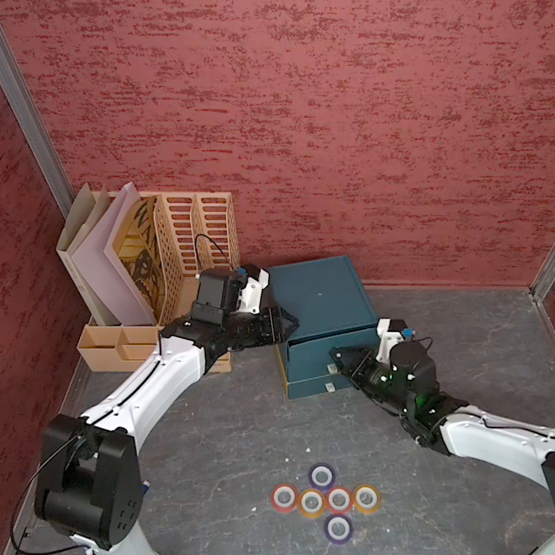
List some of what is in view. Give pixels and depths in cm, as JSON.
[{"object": "yellow illustrated book", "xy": [138, 247], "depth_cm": 100.6}, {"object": "lilac folder", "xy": [112, 300], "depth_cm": 97.7}, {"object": "beige cardboard folder", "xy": [87, 207], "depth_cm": 97.8}]
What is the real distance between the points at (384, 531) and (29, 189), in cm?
97.5
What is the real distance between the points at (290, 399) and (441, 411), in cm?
40.3
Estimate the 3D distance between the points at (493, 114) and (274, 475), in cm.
84.6
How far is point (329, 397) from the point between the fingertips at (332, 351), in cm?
17.8
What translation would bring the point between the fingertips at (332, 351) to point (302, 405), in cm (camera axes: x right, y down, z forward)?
-5.8, 12.5, 13.0
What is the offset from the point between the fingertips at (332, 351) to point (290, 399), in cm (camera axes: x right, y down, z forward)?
-8.5, 11.3, 13.2
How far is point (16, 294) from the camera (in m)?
0.882
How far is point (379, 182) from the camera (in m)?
1.023
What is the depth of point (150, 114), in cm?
90.4
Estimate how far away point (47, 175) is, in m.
0.977
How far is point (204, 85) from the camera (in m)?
0.863
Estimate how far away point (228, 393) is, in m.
1.025
